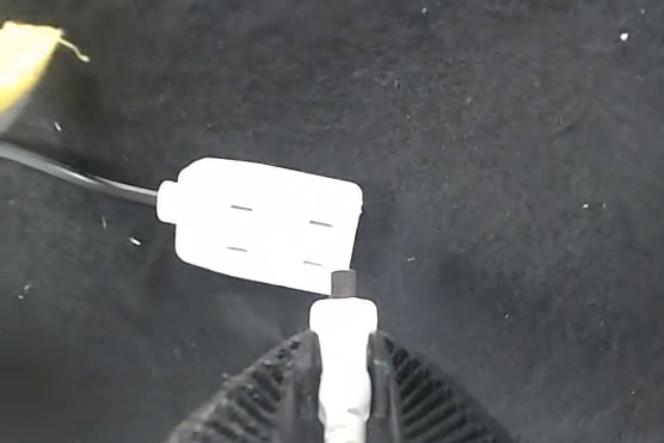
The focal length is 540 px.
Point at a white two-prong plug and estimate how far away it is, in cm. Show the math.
Location: (344, 380)
Edge pixels: (318, 399), (370, 399)
Size in pixels = 370 − 318 = 52 px
Actual size ≈ 1.2 cm
Distance = focal length × actual size ÷ size in pixels = 540 × 1.2 ÷ 52 = 12.5 cm
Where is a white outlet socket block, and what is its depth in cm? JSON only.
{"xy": [264, 225], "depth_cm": 14.4}
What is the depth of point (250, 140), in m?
0.155
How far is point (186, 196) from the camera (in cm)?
14.3
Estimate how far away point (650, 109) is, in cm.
14.9
